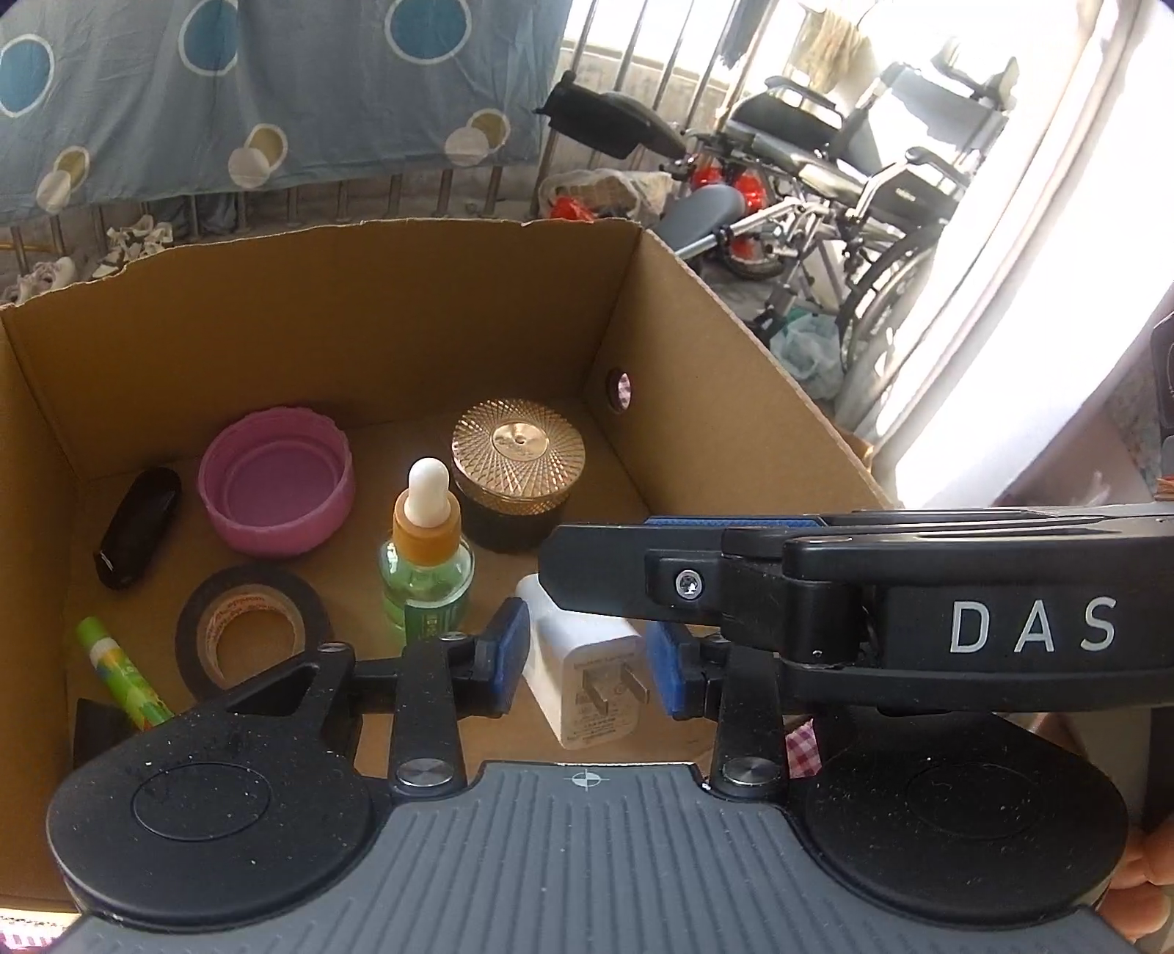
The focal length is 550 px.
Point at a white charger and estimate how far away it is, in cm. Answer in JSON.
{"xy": [585, 664], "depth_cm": 11.5}
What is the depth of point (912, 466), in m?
1.024
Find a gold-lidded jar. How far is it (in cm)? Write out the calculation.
Location: (519, 459)
Edges: (518, 399), (518, 551)
Apparent size = 551 − 399 = 152 px
Real size ≈ 6.5 cm
Distance = focal length × real size ÷ apparent size = 550 × 6.5 ÷ 152 = 23.5 cm
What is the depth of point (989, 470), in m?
0.861
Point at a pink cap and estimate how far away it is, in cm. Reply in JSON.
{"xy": [275, 481], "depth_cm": 21.3}
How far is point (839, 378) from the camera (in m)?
1.177
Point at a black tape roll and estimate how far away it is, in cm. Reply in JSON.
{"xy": [254, 588], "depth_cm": 18.0}
